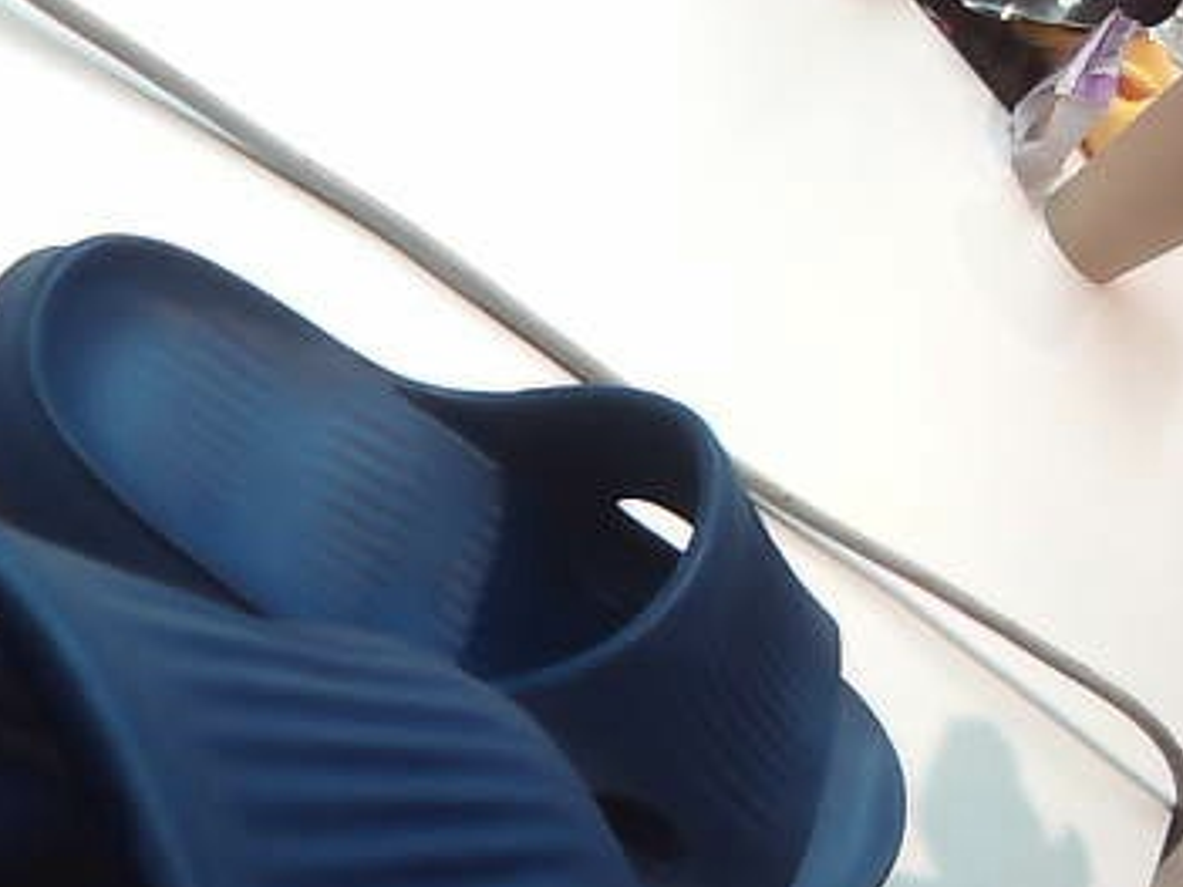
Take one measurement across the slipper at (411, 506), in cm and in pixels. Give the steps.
Real span ≈ 27.5 cm
Endpoints: (34, 255), (898, 832)
Span in pixels = √((898 - 34)² + (832 - 255)²) = 1039 px
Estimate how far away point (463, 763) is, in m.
0.131
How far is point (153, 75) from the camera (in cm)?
43.0
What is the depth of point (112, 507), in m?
0.326
